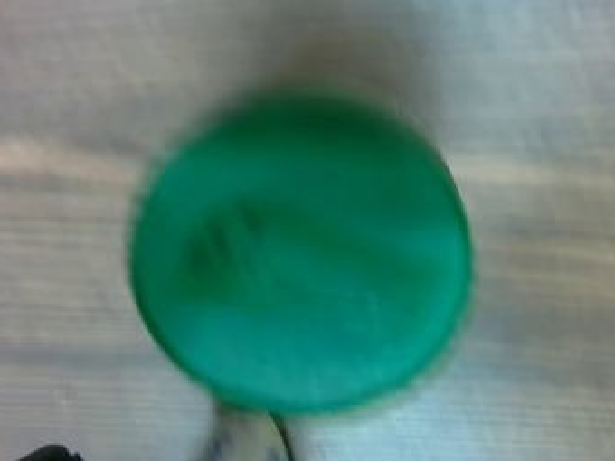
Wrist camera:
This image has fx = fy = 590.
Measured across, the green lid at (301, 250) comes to 64 millimeters.
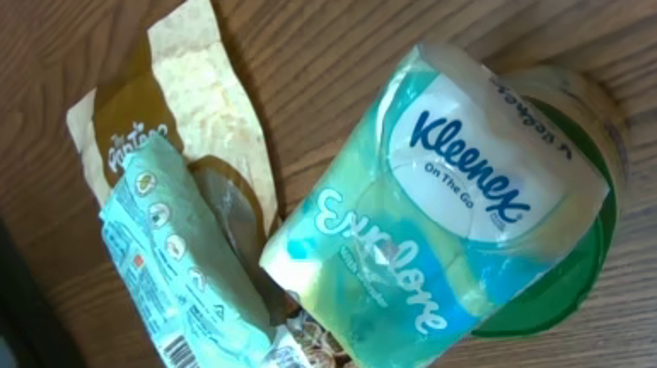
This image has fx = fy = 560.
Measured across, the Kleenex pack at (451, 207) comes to 49 millimeters.
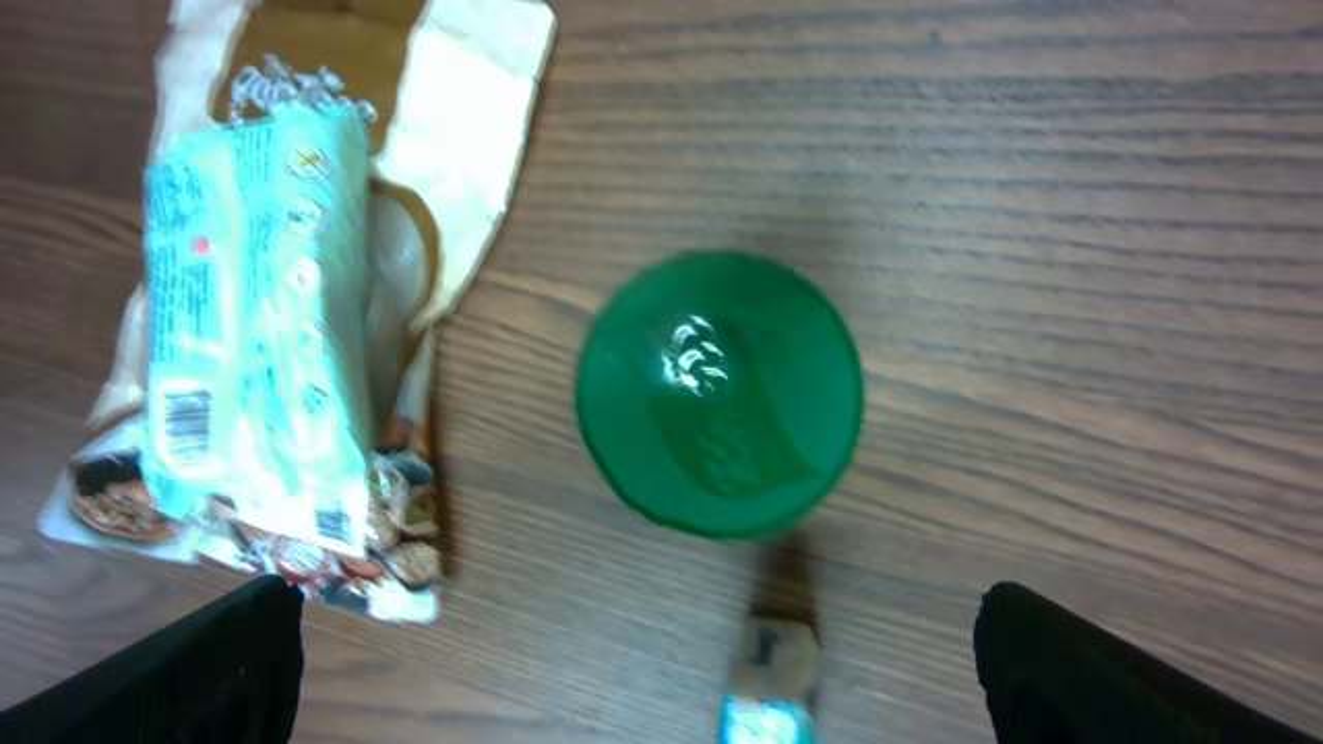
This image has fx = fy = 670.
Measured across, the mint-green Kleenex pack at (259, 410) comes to 64 millimeters.
